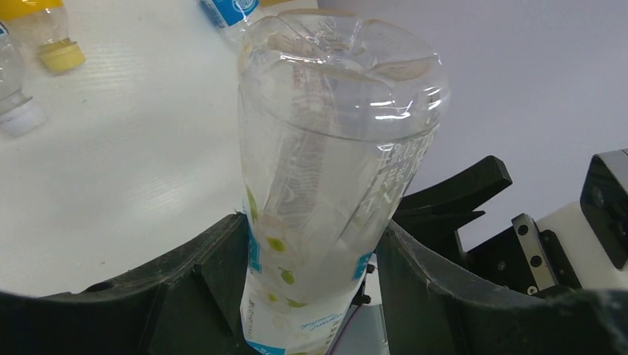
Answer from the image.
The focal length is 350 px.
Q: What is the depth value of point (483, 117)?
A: 68 cm.
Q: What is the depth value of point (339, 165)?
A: 11 cm.
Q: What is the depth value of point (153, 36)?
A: 41 cm.
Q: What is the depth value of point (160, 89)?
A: 41 cm.
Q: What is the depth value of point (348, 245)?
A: 13 cm.
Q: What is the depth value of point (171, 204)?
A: 43 cm.
